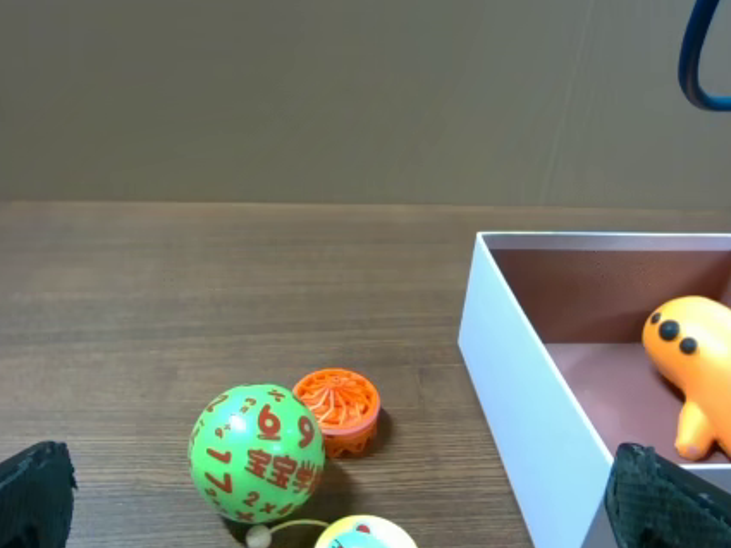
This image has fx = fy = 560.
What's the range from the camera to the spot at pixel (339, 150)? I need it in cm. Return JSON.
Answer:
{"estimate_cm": 61}
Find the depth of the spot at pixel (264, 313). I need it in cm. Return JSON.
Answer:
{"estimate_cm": 44}
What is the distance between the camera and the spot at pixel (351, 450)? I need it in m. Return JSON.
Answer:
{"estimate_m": 0.32}
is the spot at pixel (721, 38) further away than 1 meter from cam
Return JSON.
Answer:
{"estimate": false}
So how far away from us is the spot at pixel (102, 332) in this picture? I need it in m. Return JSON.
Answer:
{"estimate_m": 0.40}
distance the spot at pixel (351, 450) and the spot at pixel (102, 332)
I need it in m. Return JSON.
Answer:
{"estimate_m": 0.21}
